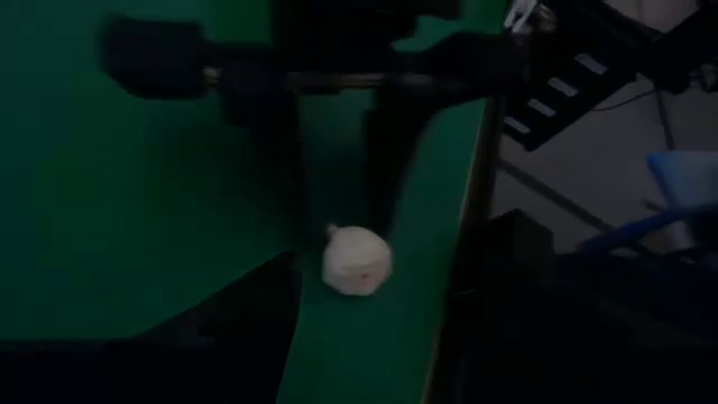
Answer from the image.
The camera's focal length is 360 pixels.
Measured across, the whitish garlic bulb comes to 35 millimetres.
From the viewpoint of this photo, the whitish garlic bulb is 179 millimetres away.
